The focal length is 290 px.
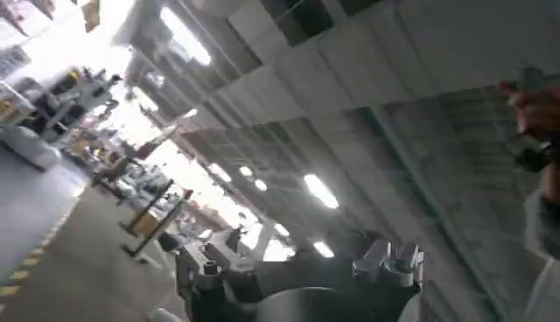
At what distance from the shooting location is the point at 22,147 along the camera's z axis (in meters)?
4.120

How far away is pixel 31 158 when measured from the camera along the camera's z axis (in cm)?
423.8

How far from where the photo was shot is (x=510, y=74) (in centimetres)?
200.0
